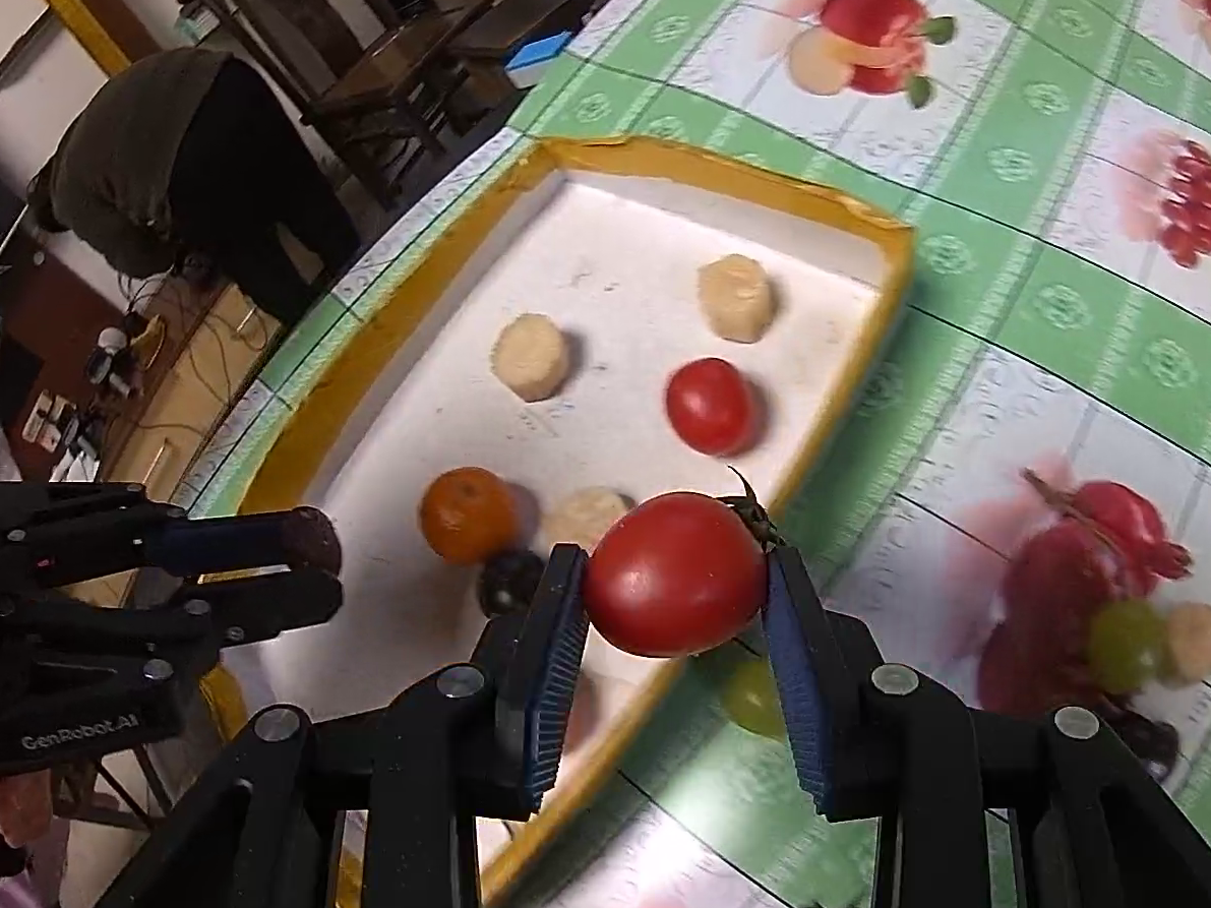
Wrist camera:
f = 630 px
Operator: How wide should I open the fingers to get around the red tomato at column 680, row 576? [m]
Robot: 0.033
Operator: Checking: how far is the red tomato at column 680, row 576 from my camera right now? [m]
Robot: 0.105
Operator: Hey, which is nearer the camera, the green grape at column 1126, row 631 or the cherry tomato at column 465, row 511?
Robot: green grape
